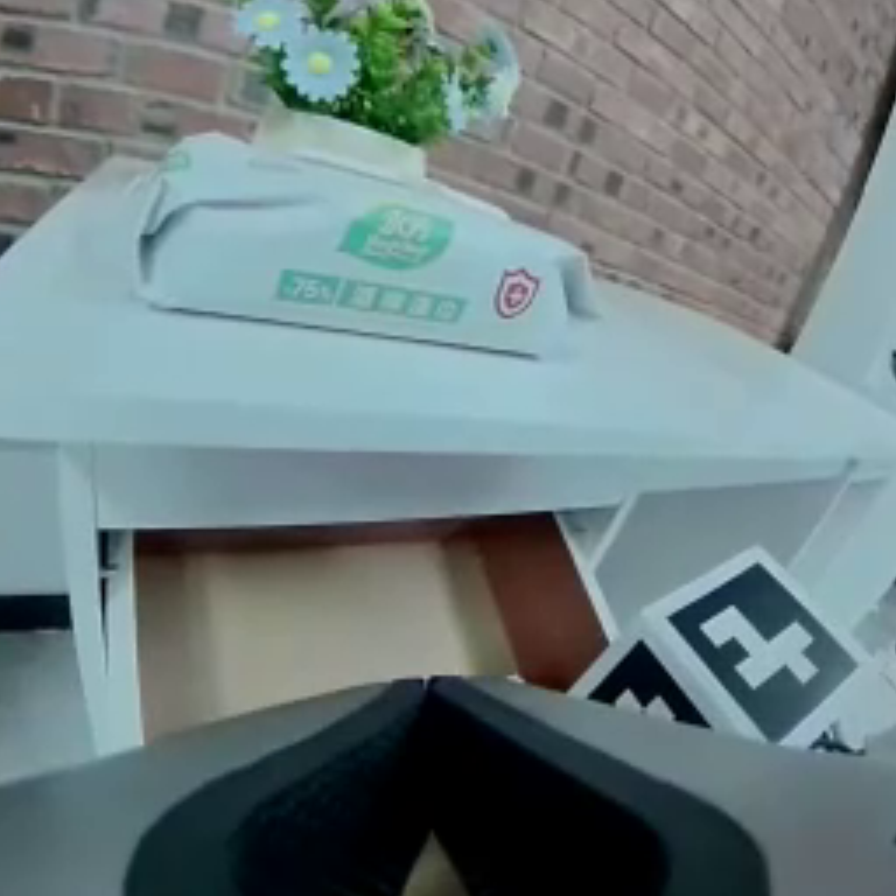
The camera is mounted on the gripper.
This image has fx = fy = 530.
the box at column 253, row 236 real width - 4.8 centimeters
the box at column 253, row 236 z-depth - 14.2 centimeters
